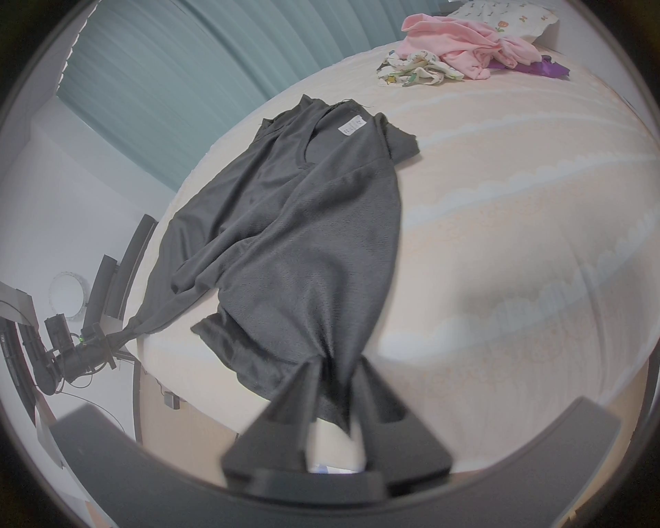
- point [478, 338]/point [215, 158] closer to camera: Point [478, 338]
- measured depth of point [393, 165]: 5 inches
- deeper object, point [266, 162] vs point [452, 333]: Point [266, 162]
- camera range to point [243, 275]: 7 inches
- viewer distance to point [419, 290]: 3 inches
